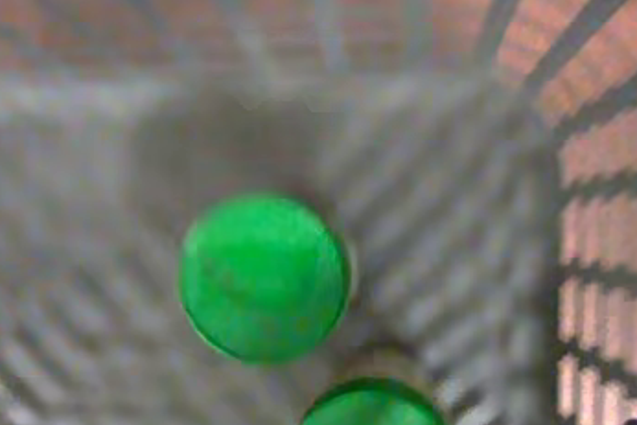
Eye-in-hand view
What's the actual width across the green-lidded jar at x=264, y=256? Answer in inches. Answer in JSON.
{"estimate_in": 3}

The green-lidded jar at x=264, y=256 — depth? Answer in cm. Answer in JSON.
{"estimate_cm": 23}

